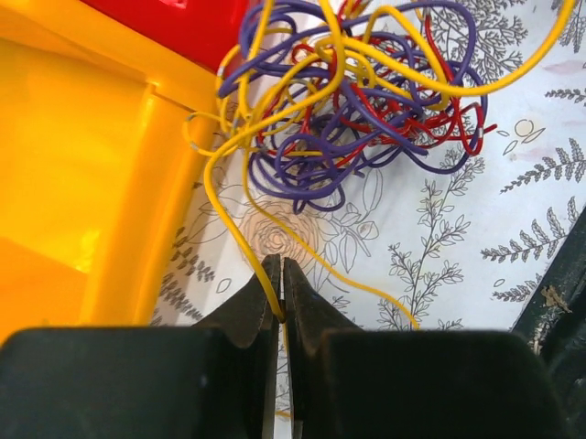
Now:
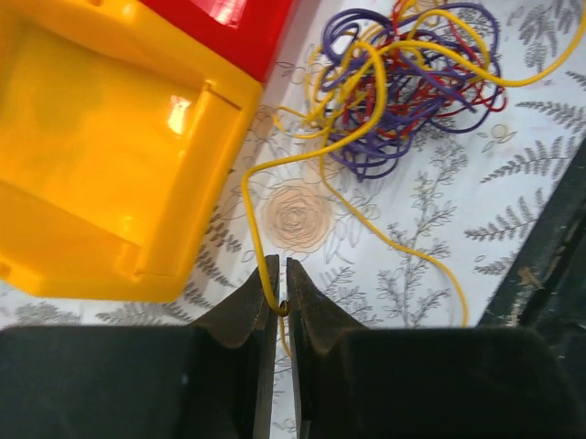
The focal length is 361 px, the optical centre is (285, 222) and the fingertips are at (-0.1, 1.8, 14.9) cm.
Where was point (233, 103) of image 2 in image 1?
[184, 106]
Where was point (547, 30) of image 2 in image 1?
out of view
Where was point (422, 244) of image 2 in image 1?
[430, 267]
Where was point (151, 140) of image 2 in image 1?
[94, 148]
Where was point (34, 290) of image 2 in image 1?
out of view
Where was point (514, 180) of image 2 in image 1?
[541, 188]
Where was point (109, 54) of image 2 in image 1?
[36, 46]
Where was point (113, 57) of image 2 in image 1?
[42, 47]
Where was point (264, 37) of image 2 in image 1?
[223, 16]
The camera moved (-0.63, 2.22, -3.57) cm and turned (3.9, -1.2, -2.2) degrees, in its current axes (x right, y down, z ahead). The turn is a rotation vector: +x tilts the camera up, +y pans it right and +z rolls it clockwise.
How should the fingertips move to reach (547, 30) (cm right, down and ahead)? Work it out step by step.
Match in image 1: out of view, so can't triangulate
Estimated depth ≈ 18.2 cm
Right of the camera ≈ 13.4 cm
Down from the camera ≈ -9.9 cm
From the fingertips = (right, down, depth) - fingertips = (13.4, -9.9, 18.2) - (-0.1, 1.8, 14.9) = (13.5, -11.7, 3.3) cm
Between the fingers? no
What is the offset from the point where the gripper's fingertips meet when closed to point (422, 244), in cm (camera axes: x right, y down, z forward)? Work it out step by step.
Match in image 1: (430, 267)
Lens distortion: small
Without the rotation = (430, 267) rotated by (-3.9, 1.2, 2.2) degrees = (438, 299)
Disparity in y = 299 - 244 = 55 px
Pixels from centre = 299 - 222 = 77 px
Depth = (focal length · move down - pixels from centre · move ahead) / disparity = (361 · 2.22 - 77 · (-3.57)) / 55 = (801.42 - (-274.89)) / 55 = 1076.31 / 55 = 19.6 cm
Right of the camera = (x - centre x) · depth / focal length = (422 - 285) · 19.6 / 361 = 7.4 cm
Down from the camera = (y - centre y) · depth / focal length = (244 - 222) · 19.6 / 361 = 1.2 cm
From the fingertips = (right, down, depth) - fingertips = (7.4, 1.2, 19.6) - (-0.1, 1.8, 14.9) = (7.5, -0.6, 4.7) cm
Between the fingers? no
